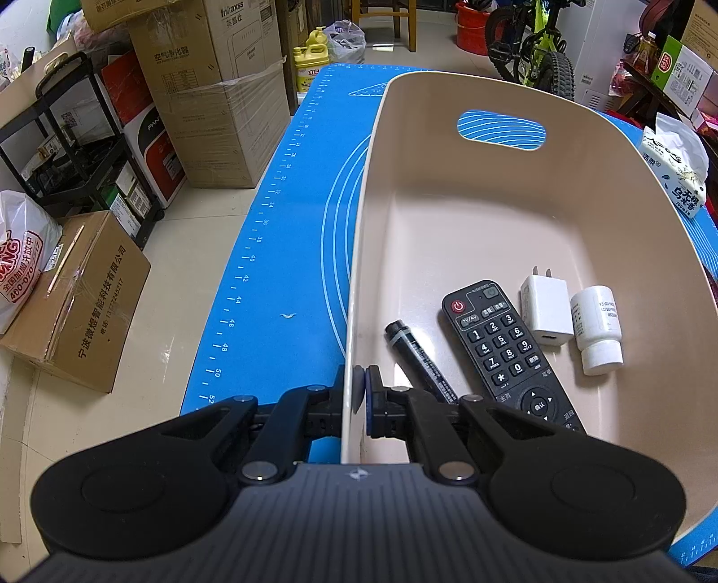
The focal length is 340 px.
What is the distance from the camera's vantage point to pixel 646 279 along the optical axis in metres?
0.172

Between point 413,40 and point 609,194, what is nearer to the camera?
point 609,194

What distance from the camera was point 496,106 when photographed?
22.2 cm

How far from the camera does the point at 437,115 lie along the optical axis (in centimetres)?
23.5

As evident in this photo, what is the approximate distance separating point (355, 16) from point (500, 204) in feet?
5.677

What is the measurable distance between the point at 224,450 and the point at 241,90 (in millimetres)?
905

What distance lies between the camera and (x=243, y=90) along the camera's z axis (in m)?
0.728

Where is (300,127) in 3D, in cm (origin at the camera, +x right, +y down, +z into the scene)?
(-7.2, -20.0, 36.4)

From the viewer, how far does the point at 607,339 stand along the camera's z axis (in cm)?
18.8

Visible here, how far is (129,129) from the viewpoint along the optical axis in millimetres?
663

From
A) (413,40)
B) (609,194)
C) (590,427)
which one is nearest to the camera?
(590,427)

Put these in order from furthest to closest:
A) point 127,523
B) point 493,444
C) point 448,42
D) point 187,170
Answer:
point 448,42
point 187,170
point 493,444
point 127,523

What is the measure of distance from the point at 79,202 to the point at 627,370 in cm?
107.6

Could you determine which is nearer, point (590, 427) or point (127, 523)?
point (127, 523)

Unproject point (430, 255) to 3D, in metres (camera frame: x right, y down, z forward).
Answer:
(0.057, -0.030, 0.265)

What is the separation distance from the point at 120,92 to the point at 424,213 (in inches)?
33.97

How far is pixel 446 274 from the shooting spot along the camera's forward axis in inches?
10.09

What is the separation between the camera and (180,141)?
0.806 m

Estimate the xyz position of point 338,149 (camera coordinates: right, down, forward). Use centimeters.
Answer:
(-2.4, -15.6, 33.8)

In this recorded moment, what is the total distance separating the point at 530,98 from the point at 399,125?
11.3 cm

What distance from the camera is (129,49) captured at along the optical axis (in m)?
0.535

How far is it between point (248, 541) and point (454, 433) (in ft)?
0.170

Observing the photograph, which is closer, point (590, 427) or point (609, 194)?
point (590, 427)
